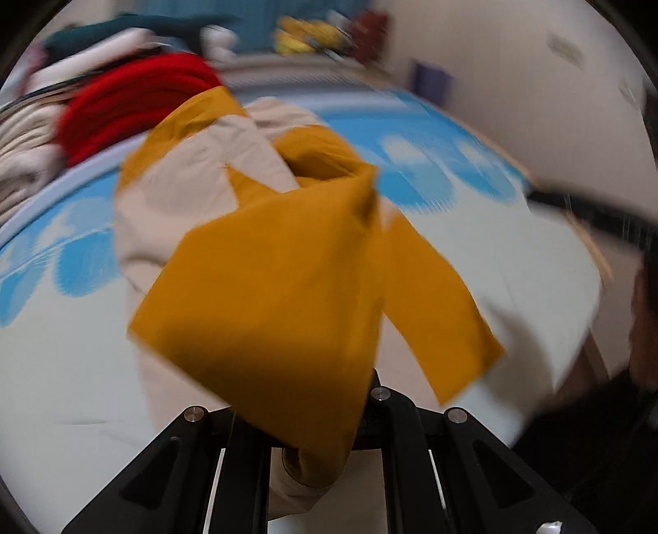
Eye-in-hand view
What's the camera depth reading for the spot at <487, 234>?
417mm

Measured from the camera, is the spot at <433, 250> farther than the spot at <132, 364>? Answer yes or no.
yes

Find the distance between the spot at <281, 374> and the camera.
57mm

